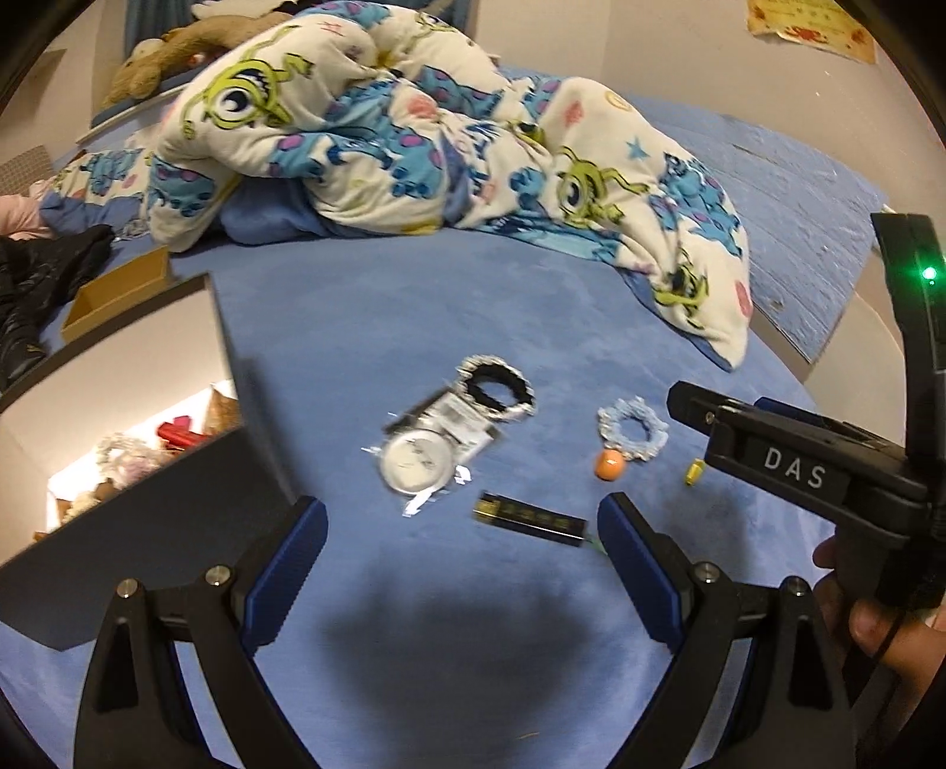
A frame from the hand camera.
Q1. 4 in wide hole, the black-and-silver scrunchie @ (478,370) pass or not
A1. yes

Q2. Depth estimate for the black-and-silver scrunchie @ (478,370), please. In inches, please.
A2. 12.8 in

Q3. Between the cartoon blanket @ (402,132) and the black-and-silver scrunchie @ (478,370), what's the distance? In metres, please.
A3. 0.508 m

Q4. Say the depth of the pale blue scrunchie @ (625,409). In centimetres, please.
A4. 30.6 cm

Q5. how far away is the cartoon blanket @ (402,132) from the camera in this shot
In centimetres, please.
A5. 52.2 cm

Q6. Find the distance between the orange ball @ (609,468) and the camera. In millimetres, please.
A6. 261 mm

